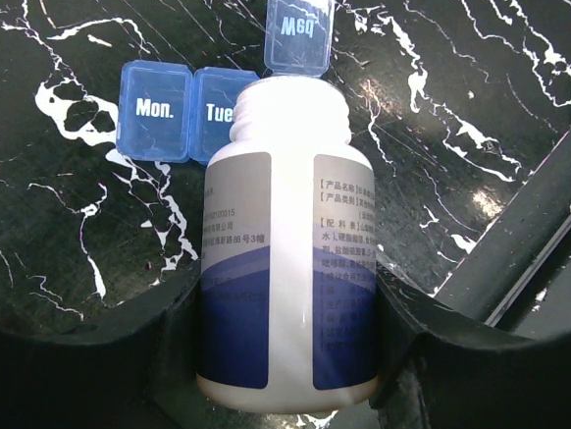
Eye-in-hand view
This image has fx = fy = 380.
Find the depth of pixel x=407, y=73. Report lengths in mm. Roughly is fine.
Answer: 191 millimetres
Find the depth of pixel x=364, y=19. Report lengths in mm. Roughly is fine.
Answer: 190 millimetres
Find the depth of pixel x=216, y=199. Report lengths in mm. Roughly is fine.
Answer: 101 millimetres
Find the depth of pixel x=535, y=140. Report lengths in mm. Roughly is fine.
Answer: 199 millimetres
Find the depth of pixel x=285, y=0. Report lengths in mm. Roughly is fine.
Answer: 155 millimetres
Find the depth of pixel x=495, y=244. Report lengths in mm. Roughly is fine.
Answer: 200 millimetres
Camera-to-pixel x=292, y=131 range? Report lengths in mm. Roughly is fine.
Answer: 99 millimetres
